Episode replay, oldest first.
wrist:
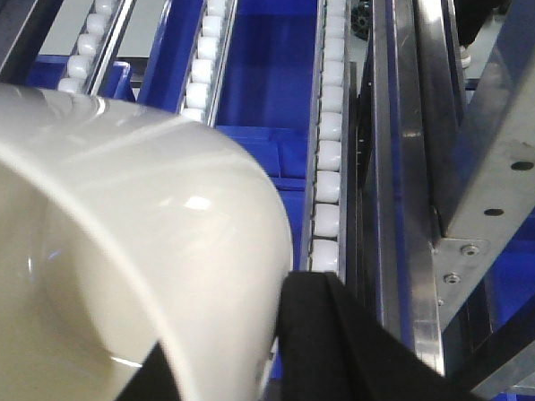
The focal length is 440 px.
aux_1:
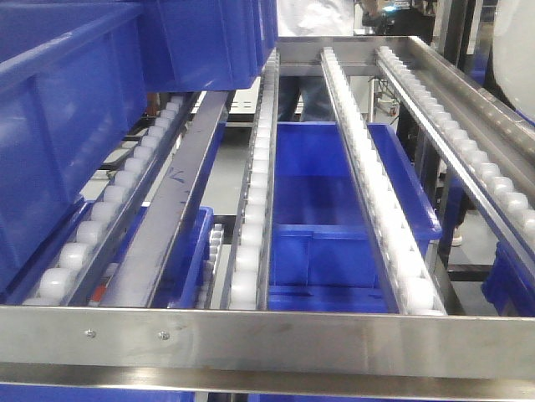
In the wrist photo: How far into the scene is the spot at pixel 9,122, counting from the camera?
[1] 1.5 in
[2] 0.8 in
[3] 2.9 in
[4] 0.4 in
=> 3
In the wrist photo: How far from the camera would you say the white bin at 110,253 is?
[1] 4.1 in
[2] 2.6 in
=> 2
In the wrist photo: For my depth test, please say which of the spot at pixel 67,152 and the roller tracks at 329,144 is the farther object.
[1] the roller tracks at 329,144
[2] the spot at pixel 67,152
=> 1
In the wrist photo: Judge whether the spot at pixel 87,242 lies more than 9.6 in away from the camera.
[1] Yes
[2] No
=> 2
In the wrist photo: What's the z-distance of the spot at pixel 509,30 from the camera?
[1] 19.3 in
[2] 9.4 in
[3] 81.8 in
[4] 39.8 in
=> 2
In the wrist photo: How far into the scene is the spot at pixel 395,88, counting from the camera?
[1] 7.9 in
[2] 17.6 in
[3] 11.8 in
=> 2
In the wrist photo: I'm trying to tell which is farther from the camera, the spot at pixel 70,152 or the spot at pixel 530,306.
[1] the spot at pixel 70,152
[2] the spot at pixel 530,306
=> 2
